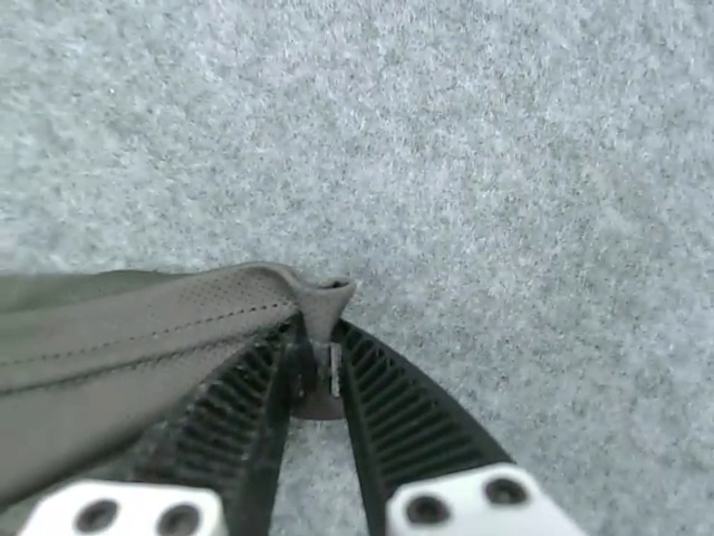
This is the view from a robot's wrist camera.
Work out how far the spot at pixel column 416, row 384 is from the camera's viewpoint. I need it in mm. 106 mm
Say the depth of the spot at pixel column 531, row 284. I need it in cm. 16.4 cm
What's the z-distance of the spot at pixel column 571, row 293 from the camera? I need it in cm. 16.7 cm
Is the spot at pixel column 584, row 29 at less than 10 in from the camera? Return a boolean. true
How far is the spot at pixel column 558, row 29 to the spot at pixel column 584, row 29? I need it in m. 0.010 m
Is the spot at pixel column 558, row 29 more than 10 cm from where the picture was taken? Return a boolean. true
